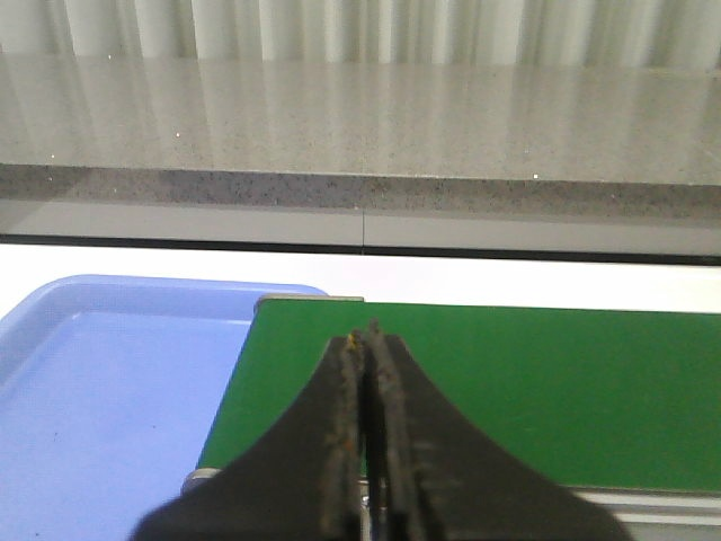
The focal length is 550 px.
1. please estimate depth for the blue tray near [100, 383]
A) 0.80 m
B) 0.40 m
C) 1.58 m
B
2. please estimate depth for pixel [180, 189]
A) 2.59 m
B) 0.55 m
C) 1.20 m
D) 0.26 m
B
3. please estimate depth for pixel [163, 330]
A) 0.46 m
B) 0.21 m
A
